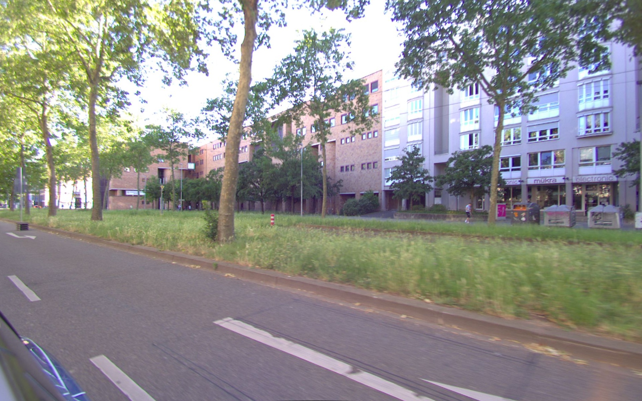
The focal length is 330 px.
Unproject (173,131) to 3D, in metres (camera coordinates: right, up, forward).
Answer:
(-16.32, 7.58, 38.17)

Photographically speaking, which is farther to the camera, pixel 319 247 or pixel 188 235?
pixel 188 235

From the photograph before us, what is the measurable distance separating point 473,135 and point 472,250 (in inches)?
1316

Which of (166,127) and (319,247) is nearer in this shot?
(319,247)

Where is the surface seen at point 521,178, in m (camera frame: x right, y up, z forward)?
(20.16, 1.94, 32.77)

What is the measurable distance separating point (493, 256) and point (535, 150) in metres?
31.7

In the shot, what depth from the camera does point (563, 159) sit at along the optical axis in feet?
103

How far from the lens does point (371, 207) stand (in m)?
45.7

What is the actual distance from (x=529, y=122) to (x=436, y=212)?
12.0 metres

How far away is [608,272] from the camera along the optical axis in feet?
16.0

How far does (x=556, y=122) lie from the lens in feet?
100.0

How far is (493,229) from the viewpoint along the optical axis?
46.1 feet

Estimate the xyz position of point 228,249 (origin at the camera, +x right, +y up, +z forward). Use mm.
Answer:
(-2262, -1258, 8586)

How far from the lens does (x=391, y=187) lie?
151 ft

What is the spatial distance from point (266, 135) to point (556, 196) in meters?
32.5

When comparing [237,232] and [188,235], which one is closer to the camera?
[237,232]

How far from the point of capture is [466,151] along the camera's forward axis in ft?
105

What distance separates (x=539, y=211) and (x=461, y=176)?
737cm

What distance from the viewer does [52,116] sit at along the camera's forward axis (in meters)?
30.5

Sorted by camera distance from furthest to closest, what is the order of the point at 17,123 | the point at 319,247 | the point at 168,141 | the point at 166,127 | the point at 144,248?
the point at 166,127, the point at 168,141, the point at 17,123, the point at 144,248, the point at 319,247

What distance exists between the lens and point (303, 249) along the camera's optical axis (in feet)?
26.4

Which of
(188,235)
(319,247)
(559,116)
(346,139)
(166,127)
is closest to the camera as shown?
(319,247)

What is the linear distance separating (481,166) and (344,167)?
25782 millimetres
